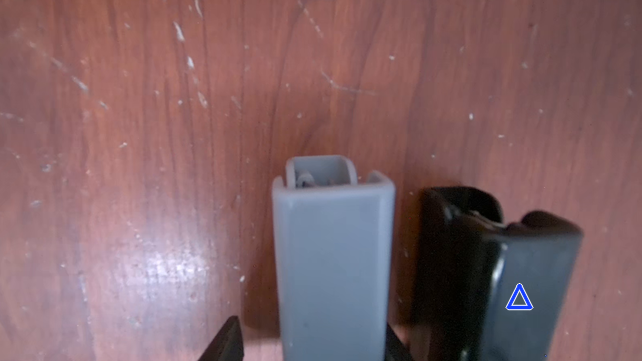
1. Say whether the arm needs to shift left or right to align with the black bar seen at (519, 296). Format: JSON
{"value": "right"}
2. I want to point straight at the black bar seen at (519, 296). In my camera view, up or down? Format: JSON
{"value": "up"}
